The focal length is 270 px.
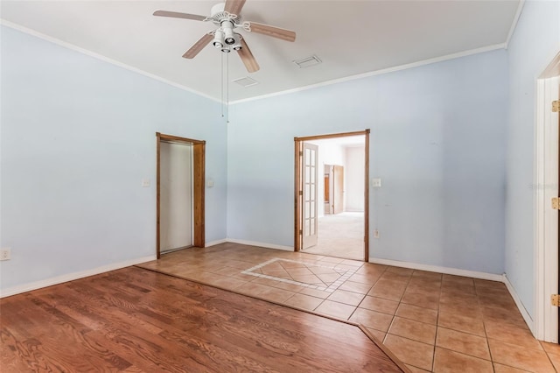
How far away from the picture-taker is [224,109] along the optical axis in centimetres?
577

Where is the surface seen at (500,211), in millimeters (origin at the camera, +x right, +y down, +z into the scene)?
(2780, 315, 3404)

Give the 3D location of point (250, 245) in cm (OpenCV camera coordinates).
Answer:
(-60, 121, 551)

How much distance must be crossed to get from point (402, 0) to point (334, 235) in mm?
5068

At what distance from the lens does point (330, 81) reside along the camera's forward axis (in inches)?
182

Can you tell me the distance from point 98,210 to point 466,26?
16.8 ft

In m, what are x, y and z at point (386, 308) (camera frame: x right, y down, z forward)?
(1.05, 1.20, 2.66)

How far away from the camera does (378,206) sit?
13.8 feet

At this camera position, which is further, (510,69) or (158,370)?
(510,69)

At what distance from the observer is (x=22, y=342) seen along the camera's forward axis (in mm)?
2084

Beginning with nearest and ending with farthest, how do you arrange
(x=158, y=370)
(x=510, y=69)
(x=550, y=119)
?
(x=158, y=370), (x=550, y=119), (x=510, y=69)

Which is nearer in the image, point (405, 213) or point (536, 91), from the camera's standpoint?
point (536, 91)

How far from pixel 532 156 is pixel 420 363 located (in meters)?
1.94

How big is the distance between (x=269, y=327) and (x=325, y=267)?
1.89 meters

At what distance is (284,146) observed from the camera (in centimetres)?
518

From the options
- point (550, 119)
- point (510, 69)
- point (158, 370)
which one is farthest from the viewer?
point (510, 69)

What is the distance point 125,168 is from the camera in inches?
159

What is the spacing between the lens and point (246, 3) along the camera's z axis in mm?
2613

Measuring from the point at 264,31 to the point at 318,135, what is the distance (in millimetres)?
2473

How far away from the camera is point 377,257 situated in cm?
419

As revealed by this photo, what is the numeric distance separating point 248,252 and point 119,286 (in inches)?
85.6

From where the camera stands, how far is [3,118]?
9.58 feet

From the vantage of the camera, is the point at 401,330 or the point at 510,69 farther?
the point at 510,69
